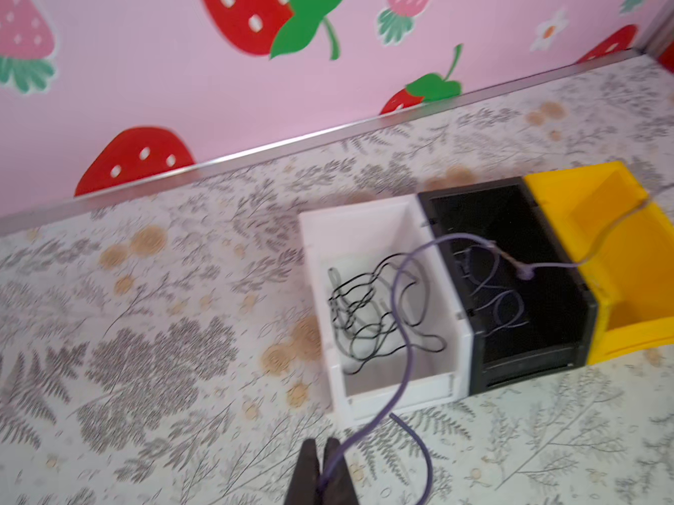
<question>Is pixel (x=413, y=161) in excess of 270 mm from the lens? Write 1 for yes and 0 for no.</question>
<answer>1</answer>
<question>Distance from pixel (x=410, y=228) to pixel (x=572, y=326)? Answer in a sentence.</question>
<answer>The distance of pixel (x=572, y=326) from pixel (x=410, y=228) is about 167 mm.</answer>
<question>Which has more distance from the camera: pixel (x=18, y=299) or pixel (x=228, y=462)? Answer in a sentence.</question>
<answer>Of pixel (x=228, y=462) and pixel (x=18, y=299), the one farther from the camera is pixel (x=18, y=299).</answer>
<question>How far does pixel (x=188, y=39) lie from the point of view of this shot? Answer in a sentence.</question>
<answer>Along the camera's viewing axis, pixel (x=188, y=39) is 347 mm out.</answer>
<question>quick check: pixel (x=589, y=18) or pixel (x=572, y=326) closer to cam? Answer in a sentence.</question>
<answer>Comparing pixel (x=589, y=18) and pixel (x=572, y=326), the smaller distance from the camera belongs to pixel (x=572, y=326).</answer>
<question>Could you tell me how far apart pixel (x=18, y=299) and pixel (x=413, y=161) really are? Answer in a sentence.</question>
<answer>In the real scene, pixel (x=18, y=299) and pixel (x=413, y=161) are separated by 480 mm, point to point.</answer>
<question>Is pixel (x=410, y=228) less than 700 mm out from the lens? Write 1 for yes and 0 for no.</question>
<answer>1</answer>
